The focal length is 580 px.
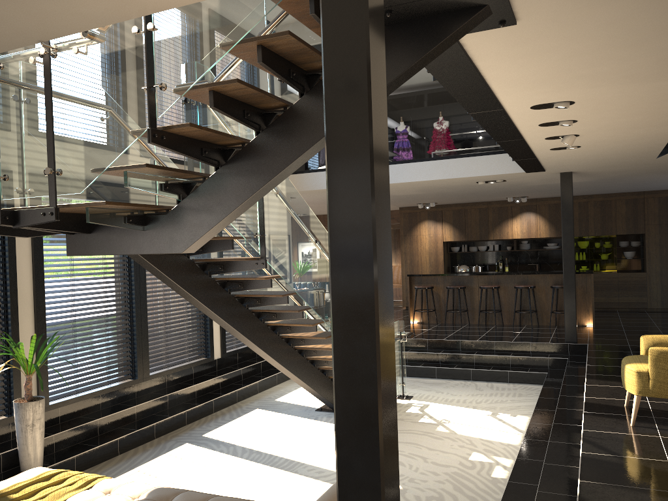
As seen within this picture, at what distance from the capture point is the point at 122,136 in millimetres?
2994

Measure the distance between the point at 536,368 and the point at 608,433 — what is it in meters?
4.37

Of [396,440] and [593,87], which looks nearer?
[396,440]

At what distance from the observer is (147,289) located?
7.47m

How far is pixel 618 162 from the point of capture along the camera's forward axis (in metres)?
8.28

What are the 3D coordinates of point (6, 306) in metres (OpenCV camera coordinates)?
(-3.25, 0.47, 5.73)

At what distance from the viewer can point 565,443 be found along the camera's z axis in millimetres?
5026

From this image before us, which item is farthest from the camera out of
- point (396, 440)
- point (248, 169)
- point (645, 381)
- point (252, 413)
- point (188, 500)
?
point (252, 413)

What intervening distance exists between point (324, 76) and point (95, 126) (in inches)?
64.0

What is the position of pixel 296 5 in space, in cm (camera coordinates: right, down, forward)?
(-18, -119, 271)

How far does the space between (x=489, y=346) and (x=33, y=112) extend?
7921 millimetres

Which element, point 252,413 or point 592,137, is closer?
point 592,137

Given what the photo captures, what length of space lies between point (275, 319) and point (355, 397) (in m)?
3.90

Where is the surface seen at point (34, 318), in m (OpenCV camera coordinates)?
(-3.07, 0.61, 5.93)

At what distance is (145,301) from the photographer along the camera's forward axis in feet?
24.2

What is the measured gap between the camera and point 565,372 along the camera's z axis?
784 cm

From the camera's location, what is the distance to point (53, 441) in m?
5.78

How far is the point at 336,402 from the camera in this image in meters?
2.02

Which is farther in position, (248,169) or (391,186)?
(391,186)

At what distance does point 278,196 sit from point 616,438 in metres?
3.44

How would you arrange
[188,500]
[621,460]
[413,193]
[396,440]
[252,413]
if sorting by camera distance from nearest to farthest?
[396,440] → [188,500] → [621,460] → [252,413] → [413,193]

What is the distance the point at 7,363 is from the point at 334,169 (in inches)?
198

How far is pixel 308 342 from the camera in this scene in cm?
634
